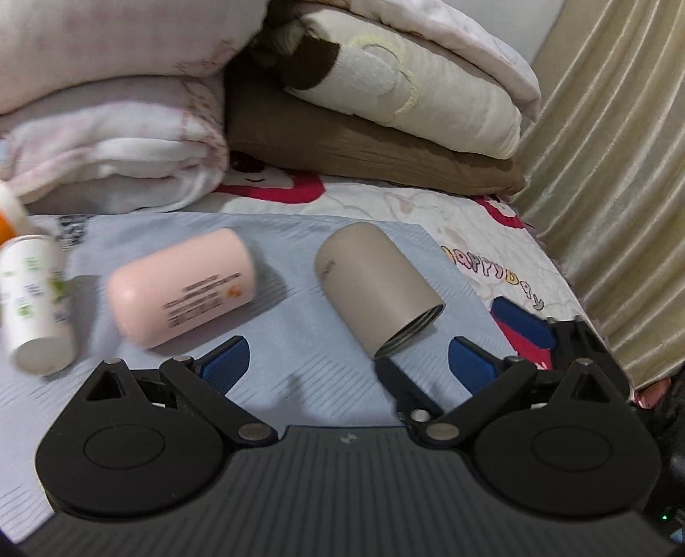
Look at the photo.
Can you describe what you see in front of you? Several cylindrical containers, including a pink one, a greyish-tan one and a white one with green marks, are on a pale blue cloth. Behind them are piled folded bedding and pillows, with a beige curtain on the right. The black parts of my gripper show at the bottom of the view.
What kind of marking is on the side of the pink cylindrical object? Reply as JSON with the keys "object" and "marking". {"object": "pink cylindrical object", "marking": "lines of dark printed text"}
From the tan cup located at x=377, y=291, how far is the pink bottle located at x=182, y=287, in inches? Return JSON. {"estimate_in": 5.5}
For this image, determine the depth of the tan cup located at x=377, y=291. [inches] Return JSON. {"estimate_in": 9.5}
How much distance separates the camera from the spot at pixel x=290, y=31, in inches? Return JSON. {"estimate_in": 13.2}
What's the camera's distance to the pale blue mat located at x=274, y=343, in inches? Return JSON. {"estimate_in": 9.6}
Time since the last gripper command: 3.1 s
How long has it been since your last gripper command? 3.1 s
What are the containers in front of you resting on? A pale bluish-grey cloth
